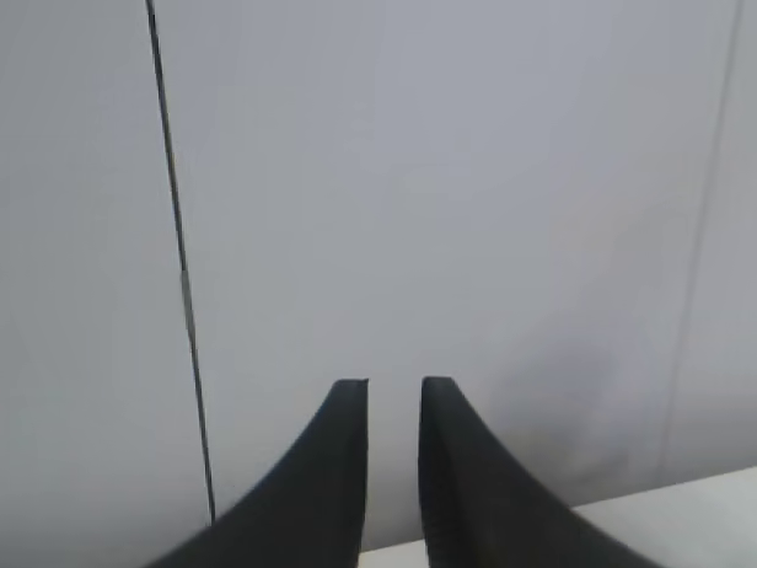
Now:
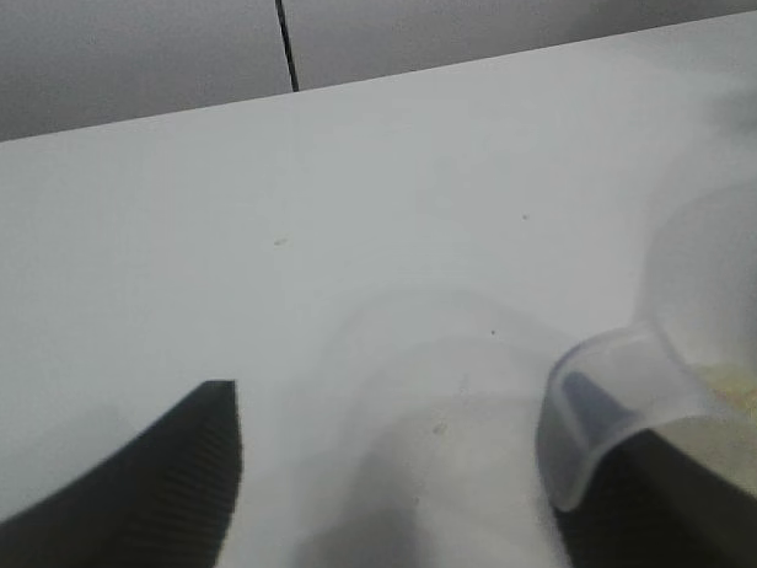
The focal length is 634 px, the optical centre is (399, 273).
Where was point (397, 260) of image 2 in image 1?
out of view
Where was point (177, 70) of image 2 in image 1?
[144, 535]
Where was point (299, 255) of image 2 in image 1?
out of view
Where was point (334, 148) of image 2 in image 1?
out of view
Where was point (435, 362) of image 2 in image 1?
out of view
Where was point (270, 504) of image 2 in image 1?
out of view
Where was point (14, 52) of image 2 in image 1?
[9, 528]
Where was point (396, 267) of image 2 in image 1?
out of view
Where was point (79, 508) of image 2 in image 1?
on the gripper
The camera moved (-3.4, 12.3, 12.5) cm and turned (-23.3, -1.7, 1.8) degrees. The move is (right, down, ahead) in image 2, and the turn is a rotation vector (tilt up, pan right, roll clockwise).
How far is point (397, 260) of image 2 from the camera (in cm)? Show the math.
Same point in image 1: out of view, so can't triangulate
Depth by eye ≈ 24.6 cm
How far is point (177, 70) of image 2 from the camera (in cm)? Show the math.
Same point in image 1: (144, 535)
Lens distortion: small
Without the rotation = (144, 535) rotated by (23.3, 1.7, -1.8) degrees = (188, 269)
Disparity in y = 269 - 70 = 199 px
Pixels from centre = 269 - 273 = -4 px
Depth = (focal length · move down - pixels from centre · move ahead) / disparity = (634 · 12.3 - (-4) · 12.5) / 199 = (7798.2 - (-50)) / 199 = 7848.2 / 199 = 39.4 cm
